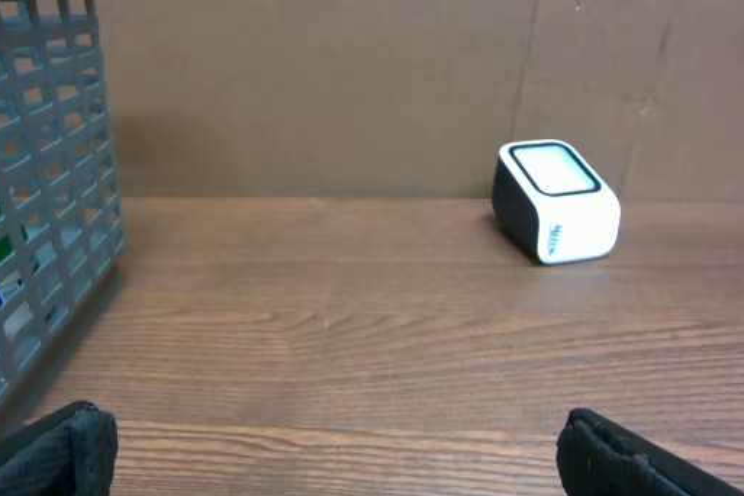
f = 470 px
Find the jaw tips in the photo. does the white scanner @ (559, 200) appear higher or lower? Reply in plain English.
In the photo, the white scanner @ (559, 200) appears higher than the jaw tips.
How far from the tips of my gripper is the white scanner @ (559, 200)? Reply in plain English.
Something like 423 mm.
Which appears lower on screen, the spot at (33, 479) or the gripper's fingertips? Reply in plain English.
The spot at (33, 479) is lower in the 2D image.
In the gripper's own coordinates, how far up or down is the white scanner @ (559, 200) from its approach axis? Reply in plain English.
Move the gripper 72 mm down.
